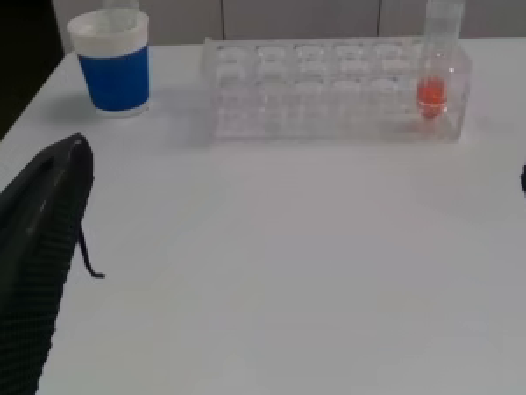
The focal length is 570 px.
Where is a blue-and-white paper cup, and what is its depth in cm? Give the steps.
Pixel: (111, 48)
Opposite edges: (107, 9), (107, 114)
Span in the image = 114 - 9 = 105 px
Real span ≈ 10.6 cm
Depth = focal length · real span / span in the image = 570 · 10.6 / 105 = 57.5 cm
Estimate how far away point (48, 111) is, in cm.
58.6
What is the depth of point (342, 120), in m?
0.520
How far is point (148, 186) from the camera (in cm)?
47.5
